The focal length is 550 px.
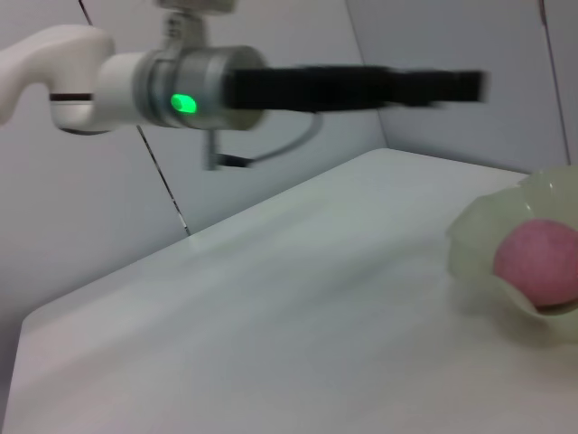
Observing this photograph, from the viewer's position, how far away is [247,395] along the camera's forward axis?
42.4cm

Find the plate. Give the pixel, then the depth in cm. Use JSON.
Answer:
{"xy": [473, 240], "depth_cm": 43.7}

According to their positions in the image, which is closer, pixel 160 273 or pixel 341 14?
pixel 160 273

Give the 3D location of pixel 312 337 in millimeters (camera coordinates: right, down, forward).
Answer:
(15, 101, 466)

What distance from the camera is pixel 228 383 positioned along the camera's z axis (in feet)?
1.469

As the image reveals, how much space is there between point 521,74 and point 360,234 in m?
0.235

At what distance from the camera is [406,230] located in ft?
1.942

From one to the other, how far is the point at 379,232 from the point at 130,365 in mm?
293

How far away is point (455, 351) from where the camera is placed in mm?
391

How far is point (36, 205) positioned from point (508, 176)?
0.610m

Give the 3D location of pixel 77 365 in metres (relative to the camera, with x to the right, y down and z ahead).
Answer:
(-0.223, 0.151, 0.565)

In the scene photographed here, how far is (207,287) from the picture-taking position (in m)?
0.629

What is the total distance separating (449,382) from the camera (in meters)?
0.365

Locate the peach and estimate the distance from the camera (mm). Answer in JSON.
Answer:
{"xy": [541, 262], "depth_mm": 369}

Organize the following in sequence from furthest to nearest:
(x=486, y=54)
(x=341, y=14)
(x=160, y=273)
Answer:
(x=341, y=14) → (x=160, y=273) → (x=486, y=54)

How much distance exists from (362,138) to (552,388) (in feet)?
2.086

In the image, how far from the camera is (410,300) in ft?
1.535

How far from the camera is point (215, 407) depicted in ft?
1.397

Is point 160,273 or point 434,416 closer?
point 434,416
